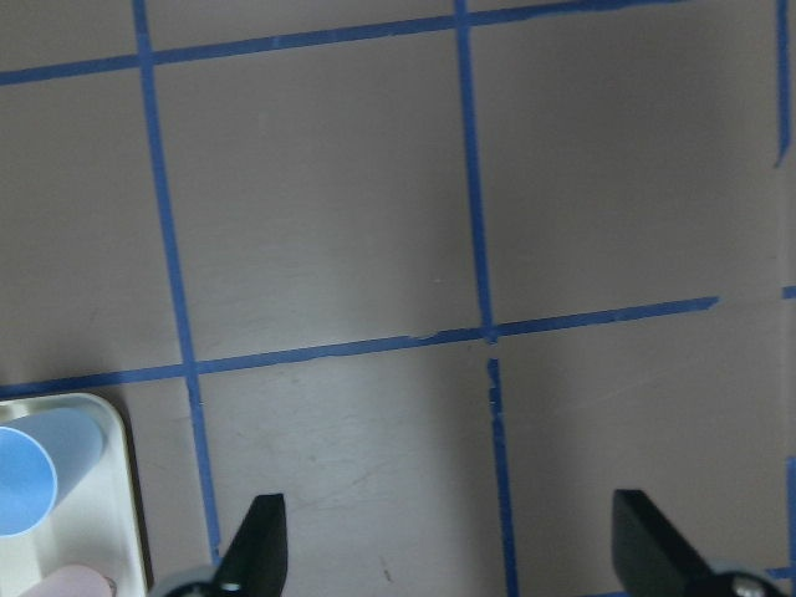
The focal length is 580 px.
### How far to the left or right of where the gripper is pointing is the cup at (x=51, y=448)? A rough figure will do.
Should be 25 centimetres left.

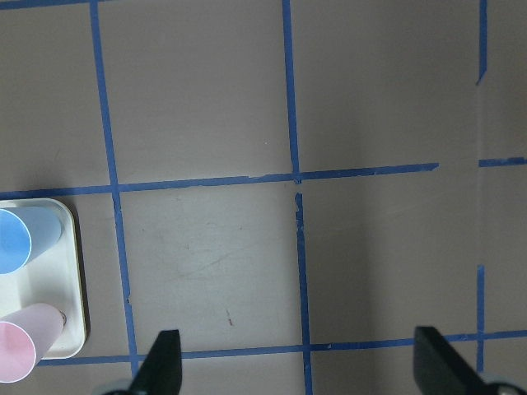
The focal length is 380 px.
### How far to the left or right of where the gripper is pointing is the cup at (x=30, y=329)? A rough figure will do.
Should be 29 centimetres left.

